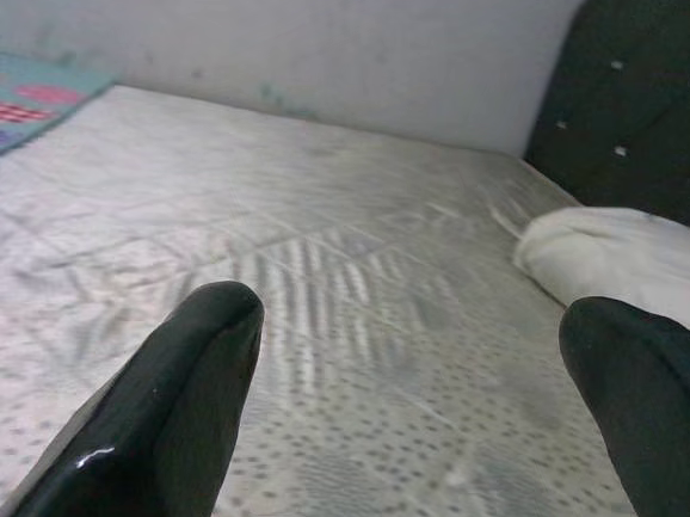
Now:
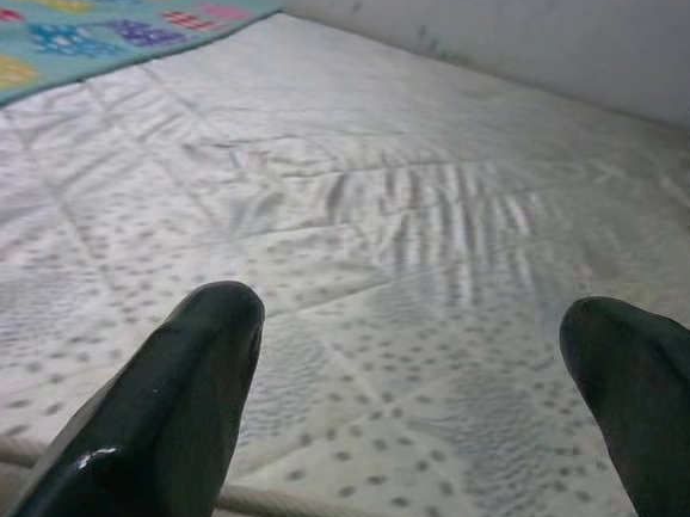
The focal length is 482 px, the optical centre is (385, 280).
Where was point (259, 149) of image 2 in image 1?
[102, 262]
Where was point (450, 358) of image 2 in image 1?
[294, 447]
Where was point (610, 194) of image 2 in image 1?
[444, 238]
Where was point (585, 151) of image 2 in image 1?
[424, 196]
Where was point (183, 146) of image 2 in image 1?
[15, 274]
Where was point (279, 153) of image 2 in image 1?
[124, 262]
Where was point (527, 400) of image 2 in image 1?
[361, 470]
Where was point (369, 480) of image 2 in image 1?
out of view
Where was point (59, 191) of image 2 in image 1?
out of view
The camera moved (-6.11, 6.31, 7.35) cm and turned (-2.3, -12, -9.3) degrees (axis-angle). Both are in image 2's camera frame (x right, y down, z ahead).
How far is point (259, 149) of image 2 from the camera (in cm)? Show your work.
Same point in image 1: (102, 262)
Lens distortion: small
With the camera's turn undone = (102, 262) rotated by (2.3, 12, 9.3) degrees = (231, 211)
Parallax in y = 211 − 149 = 62 px
Pixels from centre = 211 − 280 = -69 px
Depth = (focal length × move down − pixels from centre × move ahead) ÷ parallax = (482 × 6.31 − (-69) × 7.35) ÷ 62 = (3041.42 − (-507.15)) ÷ 62 = 3548.57 ÷ 62 = 57.2 cm
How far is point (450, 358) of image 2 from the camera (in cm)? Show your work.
Same point in image 1: (294, 447)
Lens distortion: small
With the camera's turn undone = (294, 447) rotated by (2.3, 12, 9.3) degrees = (373, 414)
Parallax in x = 373 − 450 = -77 px
Pixels from centre = 373 − 385 = -12 px
Depth = (focal length × move right − pixels from centre × move ahead) ÷ parallax = (482 × (-6.11) − (-12) × 7.35) ÷ (-77) = (-2945.02 − (-88.2)) ÷ (-77) = -2856.82 ÷ (-77) = 37.1 cm
